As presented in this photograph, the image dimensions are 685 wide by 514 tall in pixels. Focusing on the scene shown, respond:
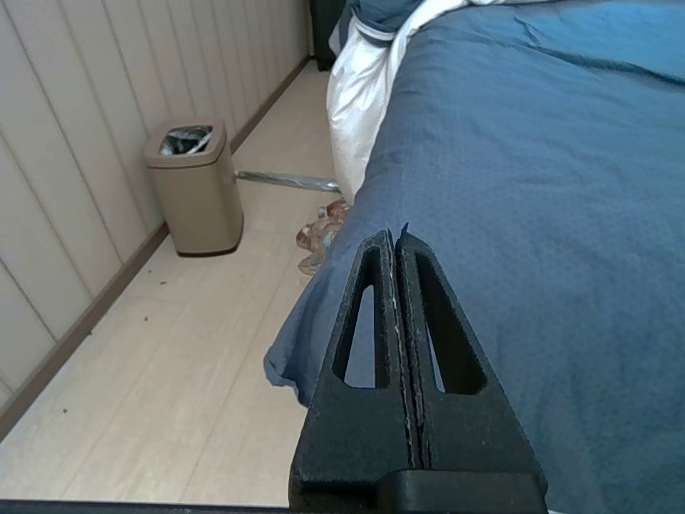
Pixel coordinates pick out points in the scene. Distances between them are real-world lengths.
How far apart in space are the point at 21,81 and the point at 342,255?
694mm

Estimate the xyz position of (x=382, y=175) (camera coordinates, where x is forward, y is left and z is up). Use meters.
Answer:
(0.393, -0.034, 0.069)

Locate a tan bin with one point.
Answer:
[195,188]

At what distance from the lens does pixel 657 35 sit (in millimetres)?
636

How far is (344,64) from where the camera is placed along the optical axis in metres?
0.881

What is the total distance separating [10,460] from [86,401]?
0.419ft

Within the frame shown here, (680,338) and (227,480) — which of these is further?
(227,480)

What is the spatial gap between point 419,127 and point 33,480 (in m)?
0.747

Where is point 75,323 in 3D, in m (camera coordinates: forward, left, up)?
(0.858, 0.495, -0.124)

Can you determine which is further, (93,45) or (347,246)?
(93,45)

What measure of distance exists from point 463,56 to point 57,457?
827 millimetres

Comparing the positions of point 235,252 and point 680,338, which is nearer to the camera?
point 680,338

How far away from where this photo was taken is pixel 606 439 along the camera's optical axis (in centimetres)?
32.1

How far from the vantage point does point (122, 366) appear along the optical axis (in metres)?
0.823

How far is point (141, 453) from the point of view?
2.321ft

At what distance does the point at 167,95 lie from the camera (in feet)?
3.547

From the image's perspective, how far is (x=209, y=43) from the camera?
4.051ft

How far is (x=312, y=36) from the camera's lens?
6.569 feet
